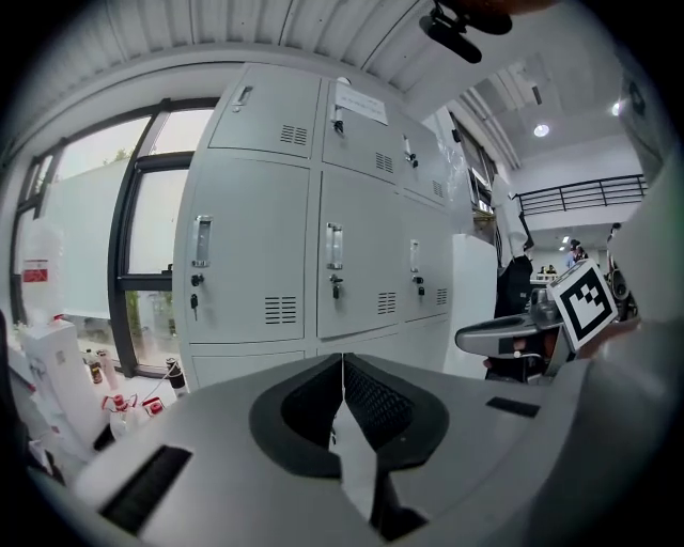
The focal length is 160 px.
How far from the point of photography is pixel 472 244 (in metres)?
0.605

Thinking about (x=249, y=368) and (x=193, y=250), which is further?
(x=249, y=368)

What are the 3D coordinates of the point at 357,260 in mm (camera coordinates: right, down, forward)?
(42, -39, 416)

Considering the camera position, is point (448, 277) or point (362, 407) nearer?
point (362, 407)

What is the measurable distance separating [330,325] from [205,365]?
31.0 centimetres

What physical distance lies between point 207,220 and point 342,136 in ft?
1.425

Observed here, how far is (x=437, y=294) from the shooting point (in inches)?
22.30

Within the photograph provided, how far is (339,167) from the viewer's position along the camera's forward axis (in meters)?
0.394

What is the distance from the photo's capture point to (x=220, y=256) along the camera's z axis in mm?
287

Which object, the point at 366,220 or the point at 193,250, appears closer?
the point at 193,250

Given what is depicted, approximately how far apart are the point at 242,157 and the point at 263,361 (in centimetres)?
47.8

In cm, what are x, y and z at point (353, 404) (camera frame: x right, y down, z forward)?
(0.8, 8.5, 9.0)

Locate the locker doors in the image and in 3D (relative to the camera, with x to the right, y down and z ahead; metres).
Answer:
(369,258), at (0.076, -0.047, 0.432)

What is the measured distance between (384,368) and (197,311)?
372 millimetres

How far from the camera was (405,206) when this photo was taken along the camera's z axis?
49.2 cm

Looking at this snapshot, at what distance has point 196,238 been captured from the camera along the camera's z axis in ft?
0.864

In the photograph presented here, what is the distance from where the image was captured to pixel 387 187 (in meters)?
0.461

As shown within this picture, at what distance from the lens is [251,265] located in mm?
315
